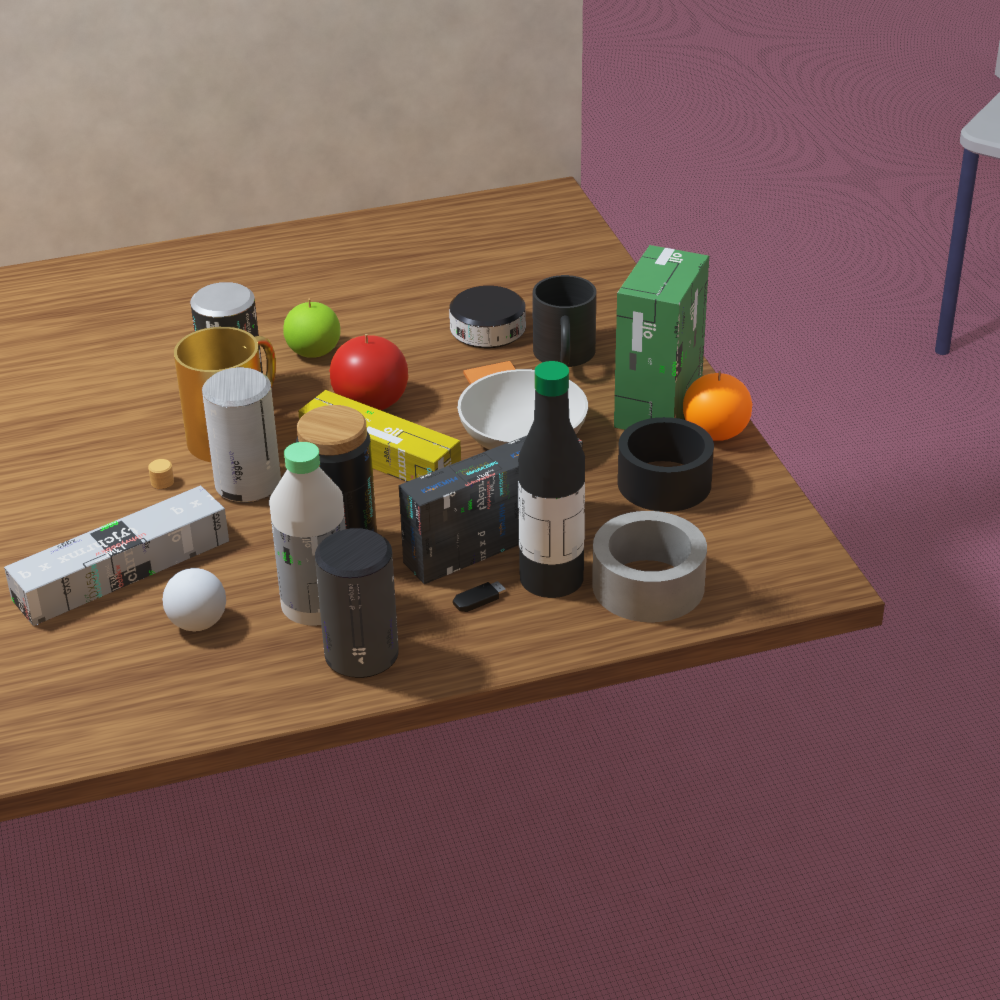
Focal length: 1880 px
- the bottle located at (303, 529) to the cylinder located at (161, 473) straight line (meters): 0.3
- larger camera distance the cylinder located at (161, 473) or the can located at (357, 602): cylinder
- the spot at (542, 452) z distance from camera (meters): 1.6
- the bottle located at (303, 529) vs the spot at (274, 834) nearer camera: bottle located at (303, 529)
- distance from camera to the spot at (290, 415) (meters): 2.0
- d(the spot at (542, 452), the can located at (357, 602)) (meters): 0.2
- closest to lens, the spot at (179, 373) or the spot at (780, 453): spot at (179, 373)
